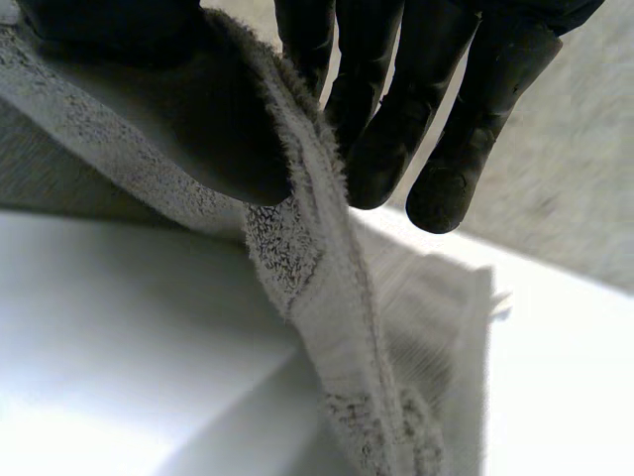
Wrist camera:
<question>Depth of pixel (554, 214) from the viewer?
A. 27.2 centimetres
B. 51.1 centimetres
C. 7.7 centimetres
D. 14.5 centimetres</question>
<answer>B</answer>
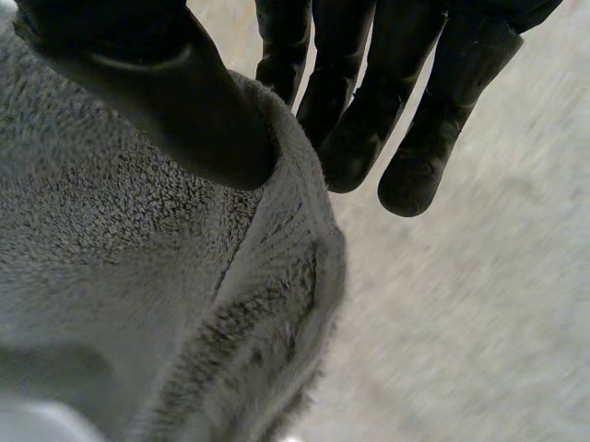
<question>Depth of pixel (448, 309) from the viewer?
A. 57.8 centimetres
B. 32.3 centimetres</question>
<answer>A</answer>
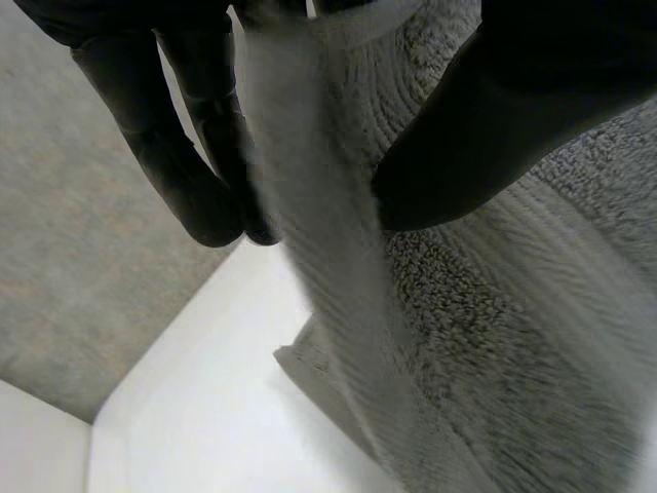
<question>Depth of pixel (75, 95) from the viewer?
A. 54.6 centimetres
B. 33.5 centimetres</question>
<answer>A</answer>
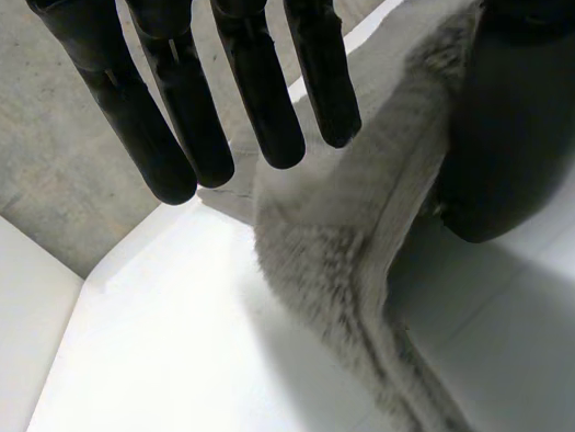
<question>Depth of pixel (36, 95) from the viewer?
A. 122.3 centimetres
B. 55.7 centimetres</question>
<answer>B</answer>
